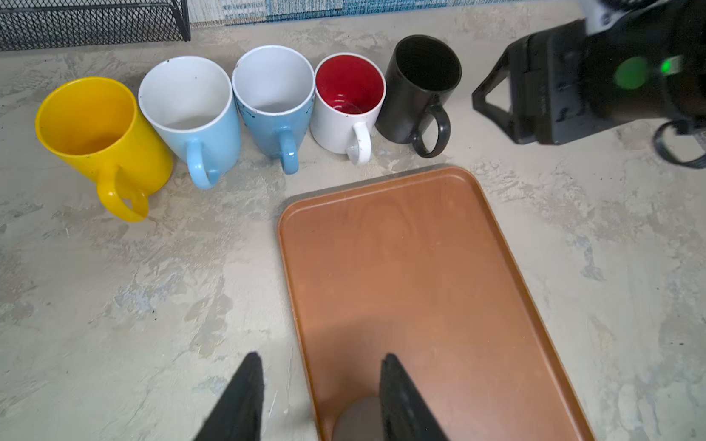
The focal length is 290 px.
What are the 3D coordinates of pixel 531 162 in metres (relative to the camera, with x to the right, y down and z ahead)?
(0.257, -0.080, 0.435)

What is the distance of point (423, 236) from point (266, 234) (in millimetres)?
190

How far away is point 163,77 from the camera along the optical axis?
0.256 metres

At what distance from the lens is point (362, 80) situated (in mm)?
349

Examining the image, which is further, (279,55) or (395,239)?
(395,239)

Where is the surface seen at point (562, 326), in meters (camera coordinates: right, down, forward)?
(0.245, 0.116, 0.365)

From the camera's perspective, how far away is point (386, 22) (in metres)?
0.473

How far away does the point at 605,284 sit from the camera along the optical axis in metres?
0.394

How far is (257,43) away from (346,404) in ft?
1.499

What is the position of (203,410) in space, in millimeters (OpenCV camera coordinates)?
(-142, 168, 268)

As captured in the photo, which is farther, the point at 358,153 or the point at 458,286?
the point at 458,286

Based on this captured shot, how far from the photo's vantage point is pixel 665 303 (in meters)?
0.401

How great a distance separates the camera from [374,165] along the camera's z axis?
0.384 metres

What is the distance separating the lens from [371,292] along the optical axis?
329 mm

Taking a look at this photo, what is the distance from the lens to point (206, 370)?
0.277m

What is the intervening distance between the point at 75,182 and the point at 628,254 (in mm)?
701

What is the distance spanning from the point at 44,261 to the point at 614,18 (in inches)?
20.14

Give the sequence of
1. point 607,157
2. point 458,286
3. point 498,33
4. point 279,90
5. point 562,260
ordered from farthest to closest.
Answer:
point 498,33 > point 607,157 > point 562,260 > point 458,286 > point 279,90

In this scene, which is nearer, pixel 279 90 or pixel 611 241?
pixel 279 90

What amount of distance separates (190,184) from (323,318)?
0.215 metres

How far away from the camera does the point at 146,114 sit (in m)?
0.233

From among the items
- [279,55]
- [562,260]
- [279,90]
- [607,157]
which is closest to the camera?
[279,55]
